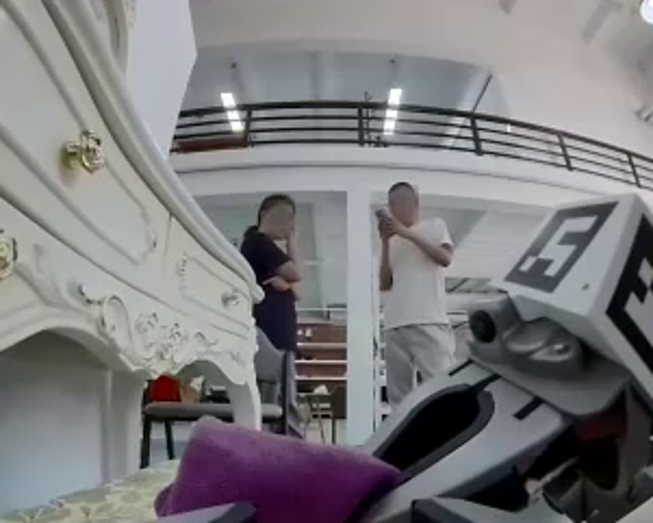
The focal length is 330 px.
[INFO] the spot at pixel column 59, row 517/the spot at pixel column 530, row 109 farther from lens: the spot at pixel column 530, row 109
[INFO] greater camera distance (the spot at pixel column 530, row 105, the cloth located at column 270, row 480): the spot at pixel column 530, row 105
[INFO] measured depth of the spot at pixel column 471, row 361: 0.17 metres
[INFO] distance the spot at pixel column 530, row 105 to the cloth located at column 270, row 480: 5.17 metres
[INFO] more remote of the spot at pixel column 61, row 152 and the spot at pixel column 465, row 370: the spot at pixel column 61, row 152
[INFO] the spot at pixel column 467, row 146 z-depth: 3.76 metres
[INFO] Euclidean the spot at pixel column 467, row 146–the spot at pixel column 465, row 370: 4.19 metres
